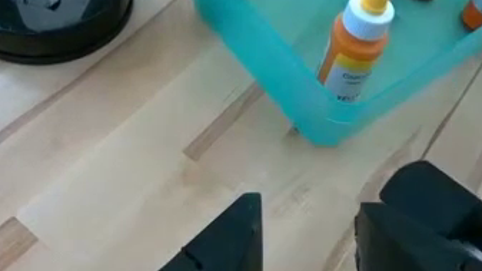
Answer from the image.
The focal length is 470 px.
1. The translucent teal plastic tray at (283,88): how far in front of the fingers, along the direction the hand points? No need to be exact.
8in
